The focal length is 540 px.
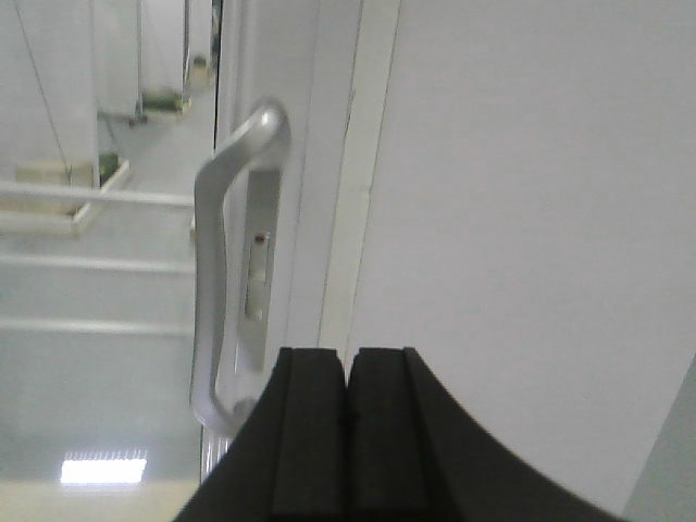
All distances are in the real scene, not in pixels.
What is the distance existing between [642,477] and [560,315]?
0.914 ft

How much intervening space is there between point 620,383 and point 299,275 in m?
0.39

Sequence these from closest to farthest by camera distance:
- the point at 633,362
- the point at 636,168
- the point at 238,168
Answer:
the point at 238,168
the point at 636,168
the point at 633,362

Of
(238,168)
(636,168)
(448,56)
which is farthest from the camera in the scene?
(636,168)

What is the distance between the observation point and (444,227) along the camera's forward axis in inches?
20.01

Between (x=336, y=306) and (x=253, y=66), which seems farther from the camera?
(x=336, y=306)

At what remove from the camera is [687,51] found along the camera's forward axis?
47.2 cm

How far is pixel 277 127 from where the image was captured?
1.476ft

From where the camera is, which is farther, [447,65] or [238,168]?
[447,65]

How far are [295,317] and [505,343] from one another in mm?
225

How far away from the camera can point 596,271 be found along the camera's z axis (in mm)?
545

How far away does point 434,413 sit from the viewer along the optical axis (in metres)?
0.09

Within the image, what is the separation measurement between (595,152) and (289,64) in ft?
0.94

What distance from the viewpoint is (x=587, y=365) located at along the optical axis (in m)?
0.59

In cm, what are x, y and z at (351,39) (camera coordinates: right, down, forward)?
(0.5, -16.4, 44.0)

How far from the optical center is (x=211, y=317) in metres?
0.44

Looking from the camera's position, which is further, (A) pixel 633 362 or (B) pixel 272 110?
(A) pixel 633 362

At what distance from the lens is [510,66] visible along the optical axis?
465 mm

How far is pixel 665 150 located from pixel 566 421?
0.32 meters

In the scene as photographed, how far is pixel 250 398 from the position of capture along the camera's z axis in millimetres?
537

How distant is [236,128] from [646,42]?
35.6 cm

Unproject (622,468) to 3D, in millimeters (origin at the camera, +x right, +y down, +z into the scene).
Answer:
(336, 275, 662)

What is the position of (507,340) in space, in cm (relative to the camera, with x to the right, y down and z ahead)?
(16.9, 10.4, 56.8)
